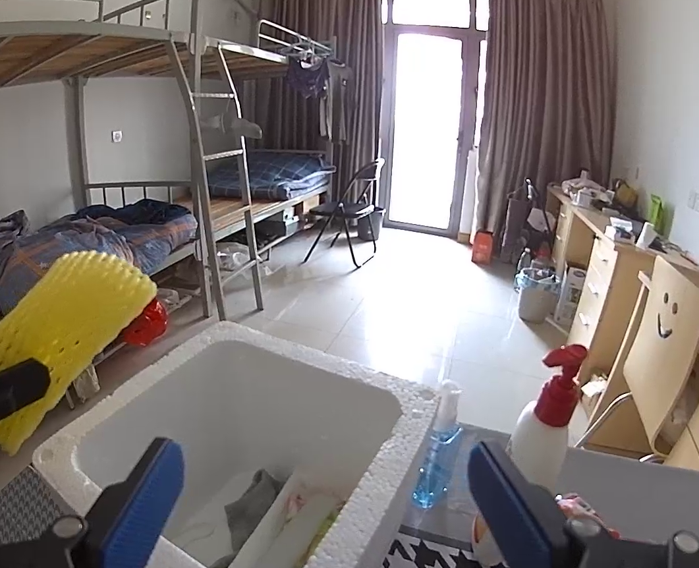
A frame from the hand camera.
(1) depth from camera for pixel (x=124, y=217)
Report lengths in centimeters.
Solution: 177.5 centimeters
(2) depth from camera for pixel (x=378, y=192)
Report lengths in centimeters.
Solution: 378.9 centimeters
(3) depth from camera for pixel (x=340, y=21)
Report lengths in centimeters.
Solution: 321.3 centimeters
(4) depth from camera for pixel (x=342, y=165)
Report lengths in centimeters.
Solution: 366.8 centimeters
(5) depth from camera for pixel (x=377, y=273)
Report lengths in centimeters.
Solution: 288.6 centimeters
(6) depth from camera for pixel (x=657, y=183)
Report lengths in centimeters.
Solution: 197.8 centimeters
